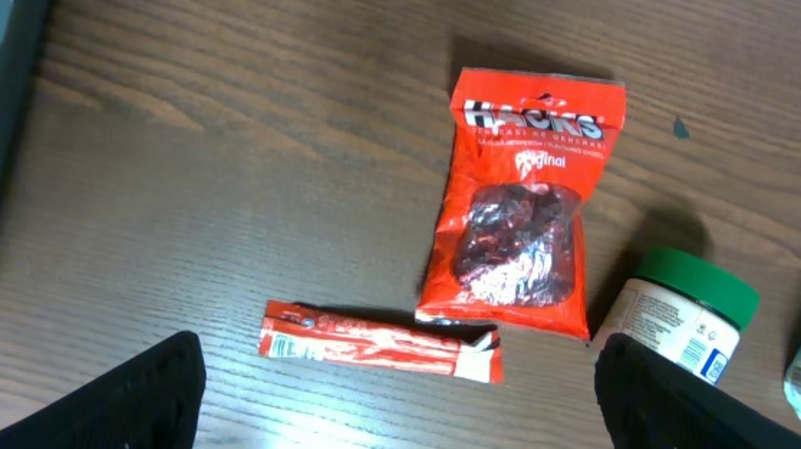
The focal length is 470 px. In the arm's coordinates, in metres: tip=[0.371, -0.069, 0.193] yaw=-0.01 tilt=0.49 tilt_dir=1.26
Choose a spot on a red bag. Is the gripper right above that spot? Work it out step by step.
Red bag: pixel (539, 121)
Where the gripper would land: (345, 249)
Error right in the image ≈ 0.112 m
Error up in the image ≈ 0.080 m
Image right, in the arm's axes = (cos(yaw), sin(yaw)) = (cos(-0.01), sin(-0.01)) = (1.000, -0.010)
Image up, in the arm's axes = (-sin(yaw), cos(yaw)) = (0.010, 1.000)
Move = error right · image right + error up · image up = 0.112 · (1.000, -0.010) + 0.080 · (0.010, 1.000) = (0.113, 0.079) m
New position = tip + move = (0.371, -0.069) + (0.113, 0.079) = (0.484, 0.010) m
Length of the move = √(0.113² + 0.079²) = 0.138 m
Lined up (within 0.02 m)? 0.138 ≥ 0.02, so no
